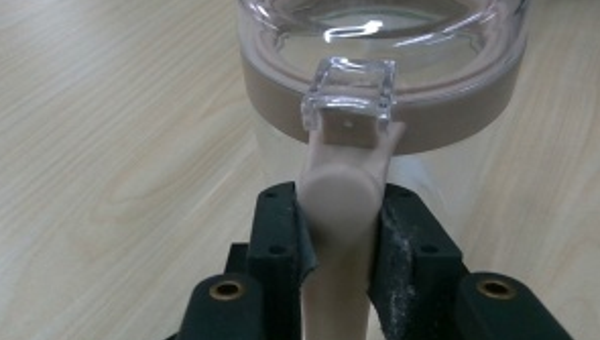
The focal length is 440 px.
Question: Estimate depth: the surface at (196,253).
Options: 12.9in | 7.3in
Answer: 7.3in

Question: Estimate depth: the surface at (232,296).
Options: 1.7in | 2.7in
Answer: 2.7in

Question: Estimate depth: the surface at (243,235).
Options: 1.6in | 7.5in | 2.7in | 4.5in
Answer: 7.5in

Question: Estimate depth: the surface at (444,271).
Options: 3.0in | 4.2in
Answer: 3.0in

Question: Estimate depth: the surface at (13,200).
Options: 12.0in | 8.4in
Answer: 8.4in

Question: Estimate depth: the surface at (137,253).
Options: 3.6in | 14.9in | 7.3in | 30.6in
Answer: 7.3in

